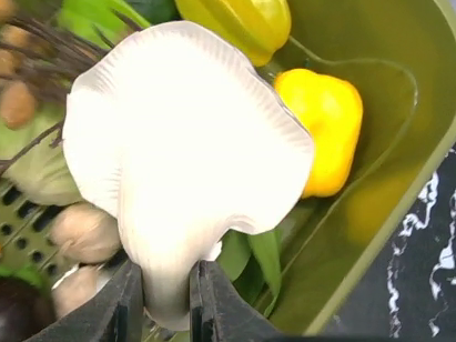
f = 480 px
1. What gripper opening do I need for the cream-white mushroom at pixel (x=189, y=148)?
5.9 centimetres
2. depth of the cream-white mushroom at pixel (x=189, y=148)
13.7 centimetres
